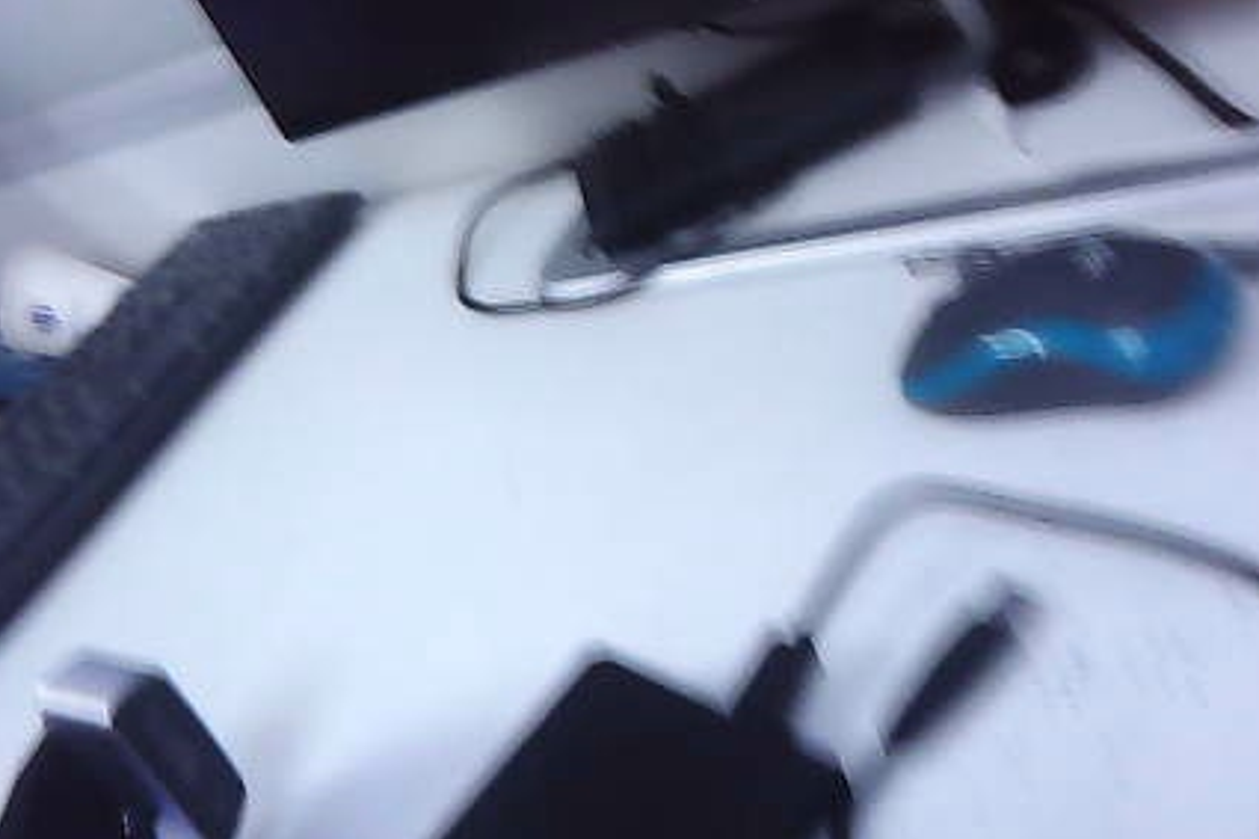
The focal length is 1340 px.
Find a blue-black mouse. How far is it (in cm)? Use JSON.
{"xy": [1115, 318], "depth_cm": 36.5}
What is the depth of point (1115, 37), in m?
0.541
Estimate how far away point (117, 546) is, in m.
0.595
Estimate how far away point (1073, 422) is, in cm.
38.9
